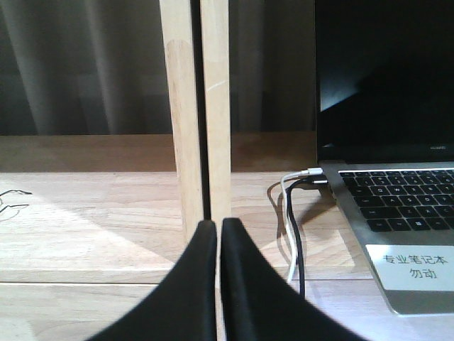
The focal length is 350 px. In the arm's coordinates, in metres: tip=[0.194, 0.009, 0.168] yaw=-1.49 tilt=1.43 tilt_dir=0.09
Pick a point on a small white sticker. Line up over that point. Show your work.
Small white sticker: at (423, 268)
Where the gripper would land: below the image
Error right in the image: about 0.170 m
Error up in the image: about 0.126 m
Image right, in the arm's axes = (cos(yaw), sin(yaw)) = (cos(-1.49), sin(-1.49)) = (0.081, -0.997)
Image up, in the arm's axes = (-sin(yaw), cos(yaw)) = (0.997, 0.081)
Move = error right * image right + error up * image up = 0.170 * (0.081, -0.997) + 0.126 * (0.997, 0.081) = (0.139, -0.159) m
New position = tip + move = (0.194, 0.009) + (0.139, -0.159) = (0.333, -0.150) m
Distance to move = sqrt(0.139^2 + (-0.159)^2) = 0.211 m
Lined up before the move (within 0.02 m)? 0.211 >= 0.02, so no
